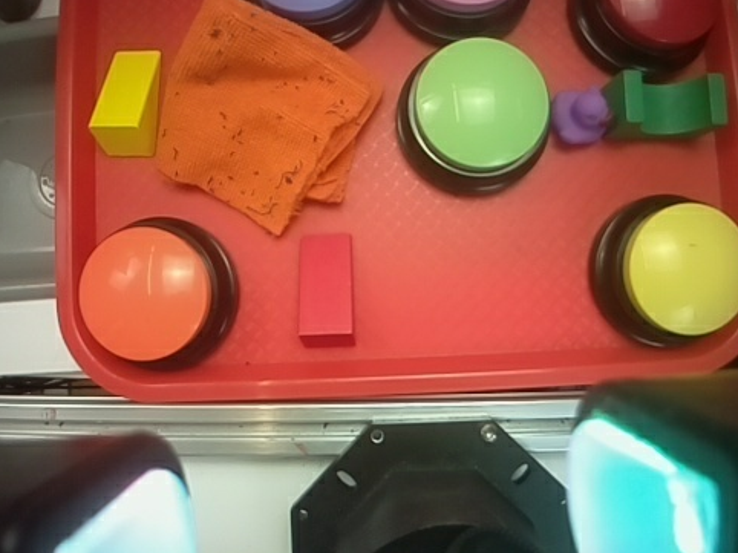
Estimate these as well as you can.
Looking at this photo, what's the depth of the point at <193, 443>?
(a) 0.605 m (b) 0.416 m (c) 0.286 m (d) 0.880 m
(c) 0.286 m
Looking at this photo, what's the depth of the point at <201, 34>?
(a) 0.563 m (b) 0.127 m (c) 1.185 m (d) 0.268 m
(d) 0.268 m
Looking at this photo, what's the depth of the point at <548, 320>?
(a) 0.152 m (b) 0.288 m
(b) 0.288 m
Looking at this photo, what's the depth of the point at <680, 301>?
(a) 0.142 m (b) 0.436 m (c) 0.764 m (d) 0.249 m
(d) 0.249 m
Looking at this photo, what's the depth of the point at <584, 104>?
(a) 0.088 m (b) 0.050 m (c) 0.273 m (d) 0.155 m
(c) 0.273 m
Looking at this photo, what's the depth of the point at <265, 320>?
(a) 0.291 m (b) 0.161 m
(a) 0.291 m
